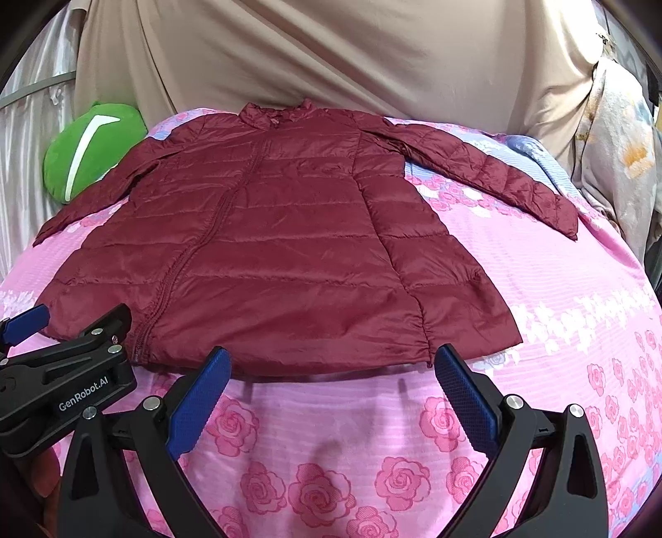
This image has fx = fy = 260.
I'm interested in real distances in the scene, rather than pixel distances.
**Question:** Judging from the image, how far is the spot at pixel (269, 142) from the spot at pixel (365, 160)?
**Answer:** Roughly 0.195 m in a straight line.

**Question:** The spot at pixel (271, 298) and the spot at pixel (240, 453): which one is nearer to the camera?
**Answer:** The spot at pixel (240, 453) sits closer.

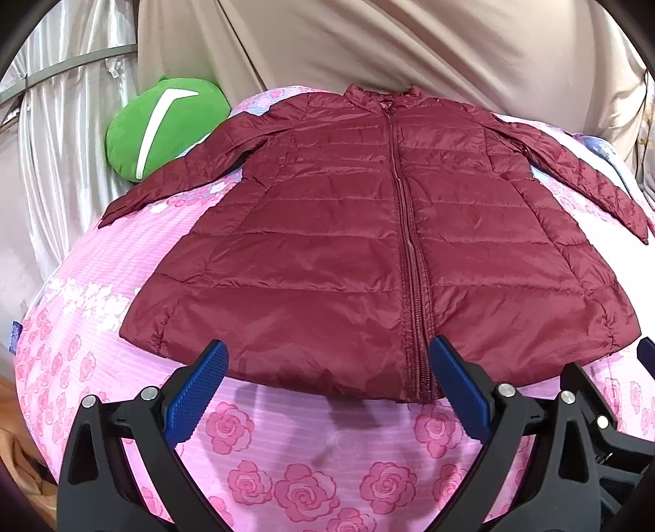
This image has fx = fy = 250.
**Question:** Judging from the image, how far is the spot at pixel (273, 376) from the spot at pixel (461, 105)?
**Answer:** Roughly 0.631 m in a straight line.

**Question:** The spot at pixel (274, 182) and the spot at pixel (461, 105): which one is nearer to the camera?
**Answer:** The spot at pixel (274, 182) sits closer.

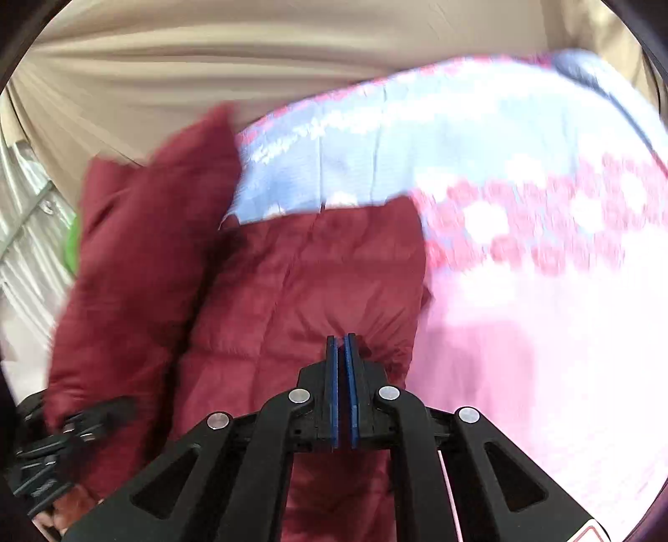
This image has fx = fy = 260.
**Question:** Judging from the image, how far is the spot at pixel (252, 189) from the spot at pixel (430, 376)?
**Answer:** Roughly 0.325 m in a straight line.

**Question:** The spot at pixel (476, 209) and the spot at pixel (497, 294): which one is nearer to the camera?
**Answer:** The spot at pixel (497, 294) sits closer.

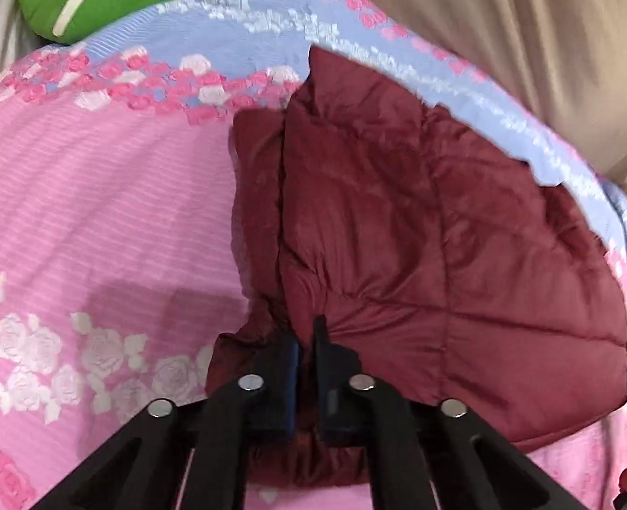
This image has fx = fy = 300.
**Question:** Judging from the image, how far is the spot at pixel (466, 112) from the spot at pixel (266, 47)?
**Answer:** Roughly 0.307 m in a straight line.

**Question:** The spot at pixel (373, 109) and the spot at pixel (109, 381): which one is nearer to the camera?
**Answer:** The spot at pixel (109, 381) sits closer.

